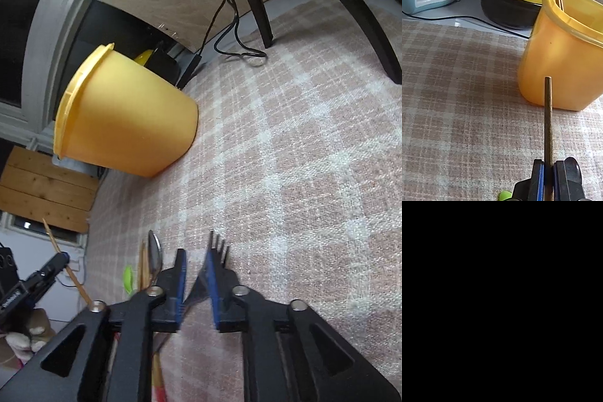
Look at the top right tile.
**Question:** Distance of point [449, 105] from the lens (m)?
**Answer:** 0.241 meters

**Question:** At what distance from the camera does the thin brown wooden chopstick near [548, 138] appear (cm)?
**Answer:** 11.8 centimeters

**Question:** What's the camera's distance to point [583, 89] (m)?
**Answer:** 0.236 meters

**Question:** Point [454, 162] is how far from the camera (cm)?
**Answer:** 20.1 centimeters

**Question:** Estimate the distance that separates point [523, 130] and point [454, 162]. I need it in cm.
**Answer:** 9.7 centimeters

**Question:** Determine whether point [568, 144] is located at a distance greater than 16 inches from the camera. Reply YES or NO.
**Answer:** NO

